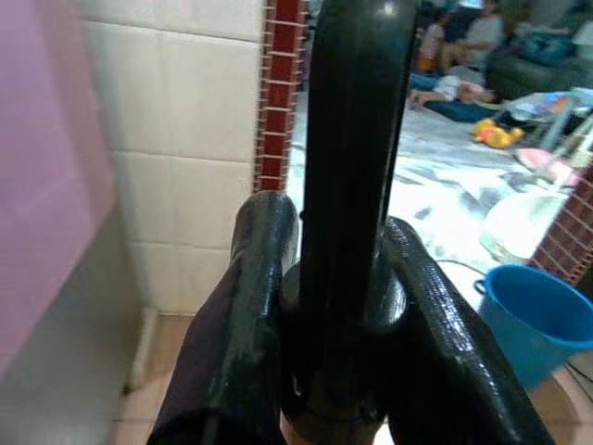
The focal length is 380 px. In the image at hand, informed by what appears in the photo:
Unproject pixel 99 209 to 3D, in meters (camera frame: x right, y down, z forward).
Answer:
(-0.319, -0.019, 0.598)

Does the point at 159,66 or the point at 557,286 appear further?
the point at 557,286

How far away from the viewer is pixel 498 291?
1.005m

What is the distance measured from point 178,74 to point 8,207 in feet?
1.250

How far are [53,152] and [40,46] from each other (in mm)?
118

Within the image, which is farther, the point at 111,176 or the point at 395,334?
the point at 111,176

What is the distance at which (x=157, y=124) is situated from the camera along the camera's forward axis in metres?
0.712

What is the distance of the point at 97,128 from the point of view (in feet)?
1.902

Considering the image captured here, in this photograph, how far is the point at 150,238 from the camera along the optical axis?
2.841 ft

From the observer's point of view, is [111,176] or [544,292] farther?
[544,292]

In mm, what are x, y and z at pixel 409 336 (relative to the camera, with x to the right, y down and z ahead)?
(18, 19, 63)

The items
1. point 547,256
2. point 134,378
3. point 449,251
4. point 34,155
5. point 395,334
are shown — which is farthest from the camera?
point 449,251

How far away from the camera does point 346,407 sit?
0.221 feet

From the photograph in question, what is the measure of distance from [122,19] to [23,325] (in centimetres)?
48.2

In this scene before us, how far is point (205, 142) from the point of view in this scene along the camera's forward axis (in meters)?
0.736

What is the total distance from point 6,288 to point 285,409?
1.399ft

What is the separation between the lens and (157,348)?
0.924 meters

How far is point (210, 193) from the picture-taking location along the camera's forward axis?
80.4cm

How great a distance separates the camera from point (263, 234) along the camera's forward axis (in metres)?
0.079

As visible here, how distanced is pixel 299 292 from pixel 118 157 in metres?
0.789

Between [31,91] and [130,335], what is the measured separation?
0.559 m

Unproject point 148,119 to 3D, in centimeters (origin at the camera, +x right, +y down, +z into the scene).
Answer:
(-28.4, -19.2, 70.5)

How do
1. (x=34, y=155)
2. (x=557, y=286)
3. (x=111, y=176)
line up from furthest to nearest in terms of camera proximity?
(x=557, y=286)
(x=111, y=176)
(x=34, y=155)
